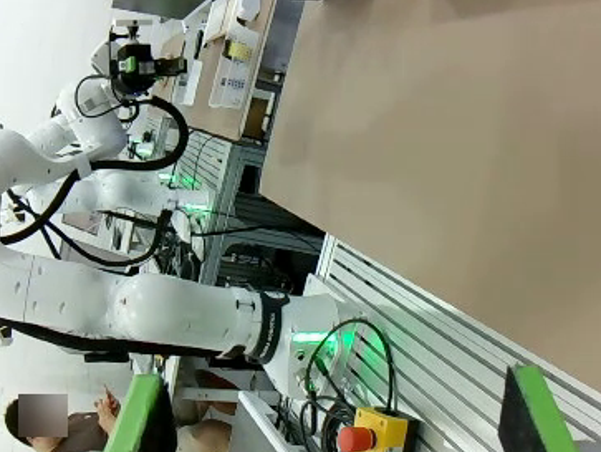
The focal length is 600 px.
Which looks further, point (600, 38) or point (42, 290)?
point (42, 290)

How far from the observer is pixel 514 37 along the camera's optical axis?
0.546 meters

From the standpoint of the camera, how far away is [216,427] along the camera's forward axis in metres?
2.530

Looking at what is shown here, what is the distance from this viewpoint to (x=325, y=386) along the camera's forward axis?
1008 millimetres

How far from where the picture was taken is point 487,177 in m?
0.559

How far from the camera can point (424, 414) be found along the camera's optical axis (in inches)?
31.11

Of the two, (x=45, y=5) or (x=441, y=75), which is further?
(x=45, y=5)

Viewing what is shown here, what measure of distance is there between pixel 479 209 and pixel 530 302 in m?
0.119

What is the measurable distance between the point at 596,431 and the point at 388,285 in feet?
1.521

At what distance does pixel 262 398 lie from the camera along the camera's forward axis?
1.236 metres

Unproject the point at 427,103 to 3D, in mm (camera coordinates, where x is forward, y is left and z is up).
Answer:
(677, -148, 143)

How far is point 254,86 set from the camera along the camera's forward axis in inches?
79.14

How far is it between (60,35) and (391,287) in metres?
4.683

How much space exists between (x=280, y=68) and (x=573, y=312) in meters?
1.729

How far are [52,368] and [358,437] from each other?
4137mm

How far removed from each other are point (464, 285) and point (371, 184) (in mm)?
244

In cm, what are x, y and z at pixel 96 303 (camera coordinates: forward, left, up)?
(87.4, 31.1, -11.9)

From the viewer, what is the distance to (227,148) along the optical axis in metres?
2.122

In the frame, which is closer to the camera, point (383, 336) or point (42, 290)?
point (42, 290)

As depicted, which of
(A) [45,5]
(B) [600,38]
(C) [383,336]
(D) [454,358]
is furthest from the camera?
(A) [45,5]

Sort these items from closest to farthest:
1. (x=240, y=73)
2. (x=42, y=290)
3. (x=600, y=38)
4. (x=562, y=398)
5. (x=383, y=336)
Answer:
(x=600, y=38)
(x=562, y=398)
(x=42, y=290)
(x=383, y=336)
(x=240, y=73)

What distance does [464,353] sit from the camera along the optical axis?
2.426 feet

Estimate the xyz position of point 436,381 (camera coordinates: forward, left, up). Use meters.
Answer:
(0.784, -0.184, -0.212)
